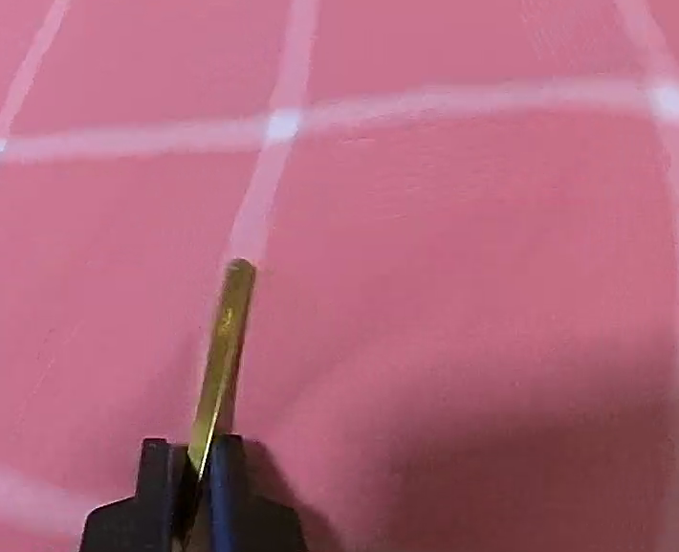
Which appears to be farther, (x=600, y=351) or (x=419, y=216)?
(x=419, y=216)

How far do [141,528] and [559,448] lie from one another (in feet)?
0.270

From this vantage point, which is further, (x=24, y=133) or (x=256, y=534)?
(x=24, y=133)

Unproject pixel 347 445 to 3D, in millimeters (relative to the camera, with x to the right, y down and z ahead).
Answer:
(3, 35, 120)

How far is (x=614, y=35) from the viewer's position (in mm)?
149

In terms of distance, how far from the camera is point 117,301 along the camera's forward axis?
14.4cm

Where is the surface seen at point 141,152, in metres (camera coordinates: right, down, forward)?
(-0.057, -0.037, 0.165)

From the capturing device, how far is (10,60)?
0.197 m

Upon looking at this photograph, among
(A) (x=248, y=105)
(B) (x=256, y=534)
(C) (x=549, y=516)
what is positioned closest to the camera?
(B) (x=256, y=534)

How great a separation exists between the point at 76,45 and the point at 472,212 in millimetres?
155

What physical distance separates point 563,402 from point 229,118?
0.382ft

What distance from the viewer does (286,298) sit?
0.448 ft

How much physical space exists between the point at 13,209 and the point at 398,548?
147mm

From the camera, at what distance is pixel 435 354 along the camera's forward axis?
12.5cm

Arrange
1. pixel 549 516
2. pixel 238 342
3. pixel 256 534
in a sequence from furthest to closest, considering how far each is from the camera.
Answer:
pixel 238 342 → pixel 549 516 → pixel 256 534

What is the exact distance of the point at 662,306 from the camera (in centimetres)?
11.7

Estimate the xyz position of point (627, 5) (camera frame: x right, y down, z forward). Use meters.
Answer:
(0.095, -0.081, 0.154)

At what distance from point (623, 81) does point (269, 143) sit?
10.1 cm

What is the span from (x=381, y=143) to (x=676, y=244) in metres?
0.078

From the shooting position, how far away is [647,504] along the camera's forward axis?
0.341ft

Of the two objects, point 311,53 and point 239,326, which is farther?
point 311,53

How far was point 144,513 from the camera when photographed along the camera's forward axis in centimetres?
8.9

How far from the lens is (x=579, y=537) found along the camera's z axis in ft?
0.342
